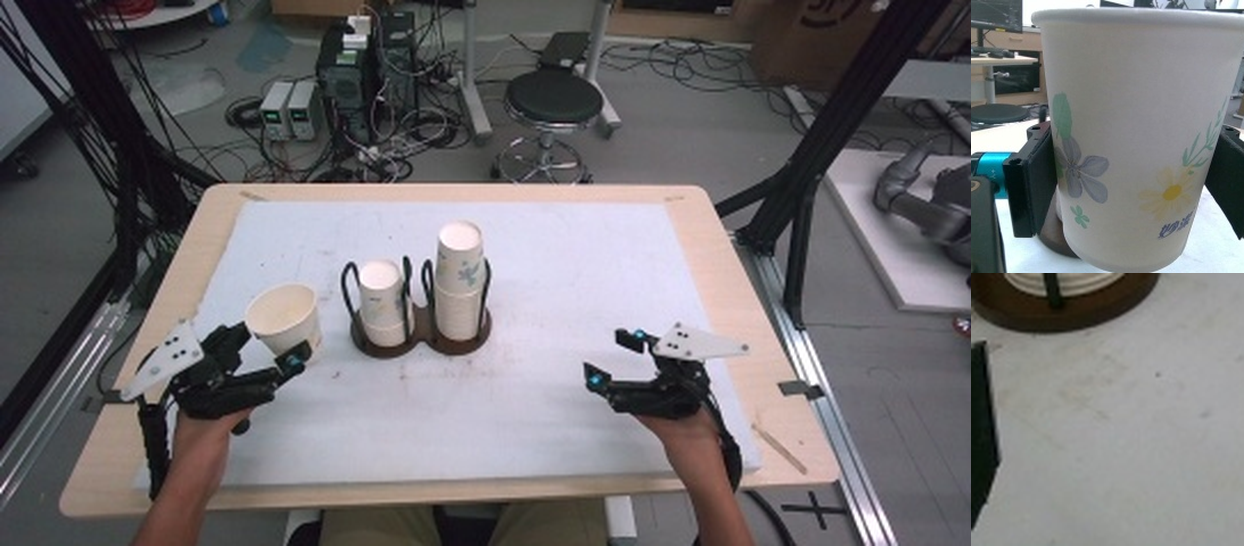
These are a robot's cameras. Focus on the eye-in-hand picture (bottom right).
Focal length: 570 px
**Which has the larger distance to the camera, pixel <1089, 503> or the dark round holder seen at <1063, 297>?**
The dark round holder seen at <1063, 297>.

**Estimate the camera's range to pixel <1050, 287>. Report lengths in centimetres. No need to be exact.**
Approx. 27 cm.

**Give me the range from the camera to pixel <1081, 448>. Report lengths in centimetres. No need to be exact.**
Approx. 22 cm.

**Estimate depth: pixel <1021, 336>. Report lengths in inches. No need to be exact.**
Approx. 11 in.

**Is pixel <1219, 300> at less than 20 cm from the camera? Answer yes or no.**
No.

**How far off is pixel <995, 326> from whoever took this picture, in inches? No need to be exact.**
Approx. 11 in.

